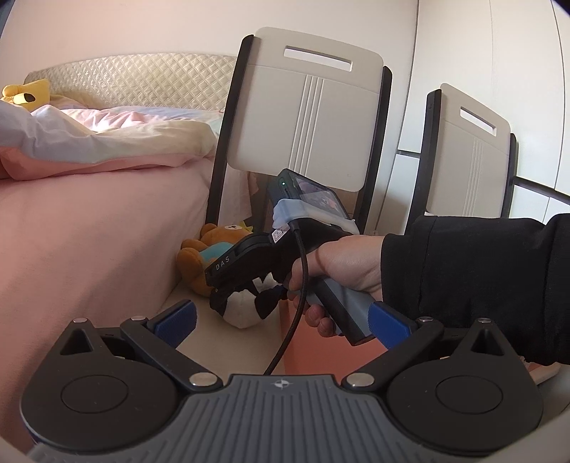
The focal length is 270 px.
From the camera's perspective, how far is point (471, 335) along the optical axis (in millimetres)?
72

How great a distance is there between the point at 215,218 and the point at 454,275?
0.475 meters

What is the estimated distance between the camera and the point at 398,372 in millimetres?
63

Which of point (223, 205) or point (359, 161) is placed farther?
point (223, 205)

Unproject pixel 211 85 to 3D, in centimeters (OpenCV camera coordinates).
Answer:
(-33.4, -74.0, 110.9)

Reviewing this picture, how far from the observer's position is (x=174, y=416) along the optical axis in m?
0.045

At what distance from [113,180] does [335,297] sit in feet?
1.007

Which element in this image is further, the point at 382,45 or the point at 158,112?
the point at 382,45

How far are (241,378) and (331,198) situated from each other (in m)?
0.252

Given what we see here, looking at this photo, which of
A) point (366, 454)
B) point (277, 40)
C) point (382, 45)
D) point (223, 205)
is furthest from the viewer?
point (382, 45)

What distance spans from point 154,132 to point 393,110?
1323 mm

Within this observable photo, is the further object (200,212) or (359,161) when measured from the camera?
(359,161)

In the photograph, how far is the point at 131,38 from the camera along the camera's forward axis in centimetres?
102.7

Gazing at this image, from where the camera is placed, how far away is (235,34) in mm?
1088

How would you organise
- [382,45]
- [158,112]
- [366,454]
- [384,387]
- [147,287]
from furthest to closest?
[382,45], [158,112], [147,287], [384,387], [366,454]

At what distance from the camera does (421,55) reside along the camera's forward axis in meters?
1.055

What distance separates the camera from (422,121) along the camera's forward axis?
3.599 ft

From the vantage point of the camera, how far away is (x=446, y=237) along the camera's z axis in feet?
0.521

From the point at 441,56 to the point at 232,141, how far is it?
1166 mm

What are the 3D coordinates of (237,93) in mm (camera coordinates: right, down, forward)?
(-89, -292, 478)

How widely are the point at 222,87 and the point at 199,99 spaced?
12.6 centimetres

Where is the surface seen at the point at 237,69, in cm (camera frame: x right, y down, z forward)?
(-9.0, -34.6, 46.3)

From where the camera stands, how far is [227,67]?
1087 mm
